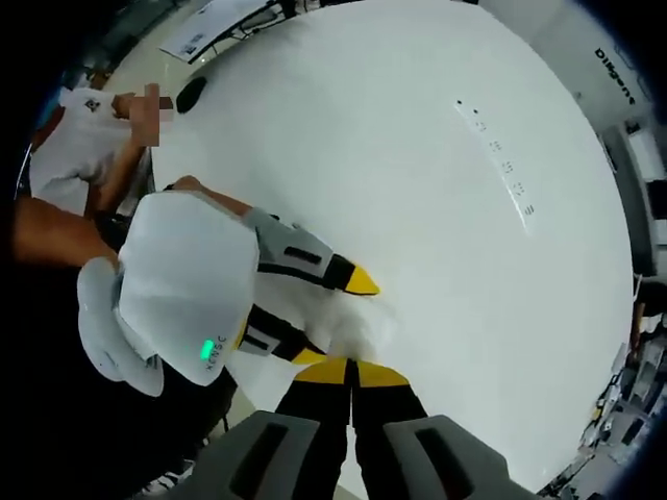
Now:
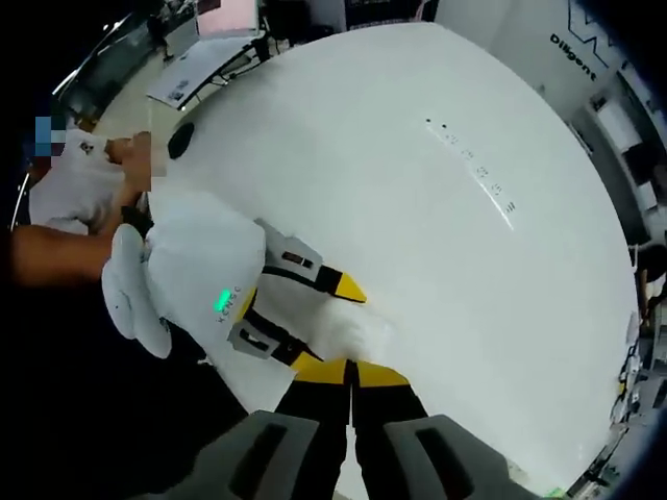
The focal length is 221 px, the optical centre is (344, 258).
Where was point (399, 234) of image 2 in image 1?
[413, 219]
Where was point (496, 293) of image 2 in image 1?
[499, 295]
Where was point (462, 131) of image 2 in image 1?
[493, 121]
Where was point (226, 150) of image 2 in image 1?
[238, 107]
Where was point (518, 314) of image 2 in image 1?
[516, 320]
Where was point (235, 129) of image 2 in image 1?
[250, 86]
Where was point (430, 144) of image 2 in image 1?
[459, 128]
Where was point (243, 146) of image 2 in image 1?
[257, 104]
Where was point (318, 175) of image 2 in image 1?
[335, 143]
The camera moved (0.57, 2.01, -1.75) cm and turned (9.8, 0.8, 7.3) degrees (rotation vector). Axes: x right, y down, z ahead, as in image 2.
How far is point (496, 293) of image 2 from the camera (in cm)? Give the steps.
In image 1: (499, 295)
Lens distortion: too large to triangulate
Depth ≈ 31.0 cm
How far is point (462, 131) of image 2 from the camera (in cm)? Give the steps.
In image 1: (493, 121)
Lens distortion: too large to triangulate
Depth ≈ 35.9 cm
